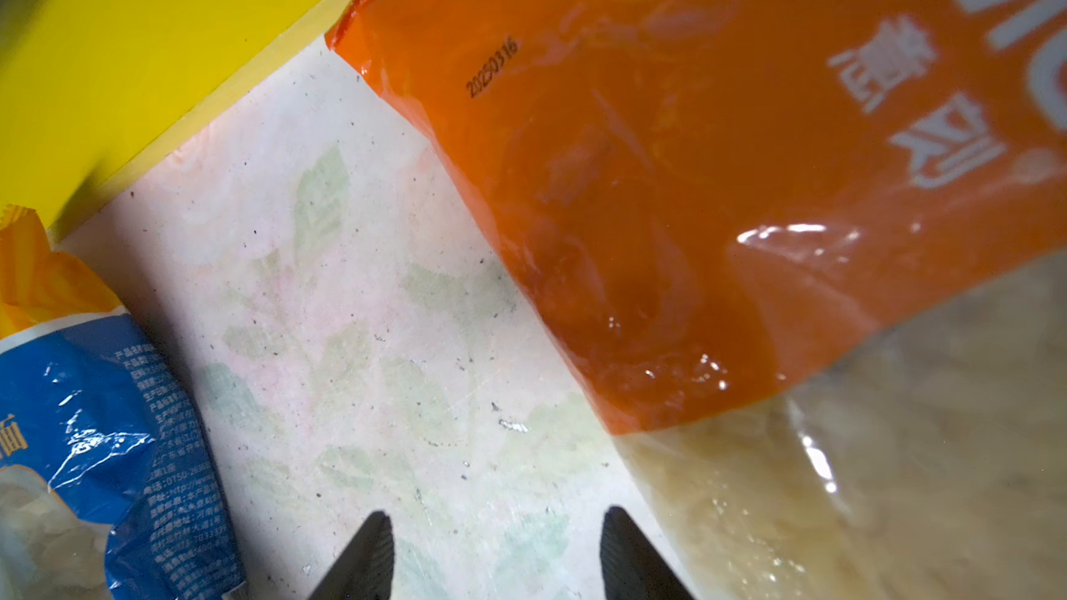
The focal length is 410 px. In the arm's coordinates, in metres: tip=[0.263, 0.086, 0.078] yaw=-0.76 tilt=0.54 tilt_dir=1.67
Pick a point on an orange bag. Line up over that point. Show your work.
Orange bag: pixel (743, 116)
Where the gripper would land: (557, 414)
Error right in the image ~ 0.048 m
Error up in the image ~ 0.083 m
Image right, in the arm's axes = (cos(yaw), sin(yaw)) = (cos(-0.76), sin(-0.76)) = (0.725, -0.689)
Image up, in the arm's axes = (-sin(yaw), cos(yaw)) = (0.689, 0.725)
Move = error right * image right + error up * image up = 0.048 * (0.725, -0.689) + 0.083 * (0.689, 0.725) = (0.092, 0.027) m
New position = tip + move = (0.263, 0.086) + (0.092, 0.027) = (0.355, 0.113) m
Distance to move = sqrt(0.092**2 + 0.027**2) = 0.096 m
Already lined up (within 0.02 m)? 0.096 >= 0.02, so no
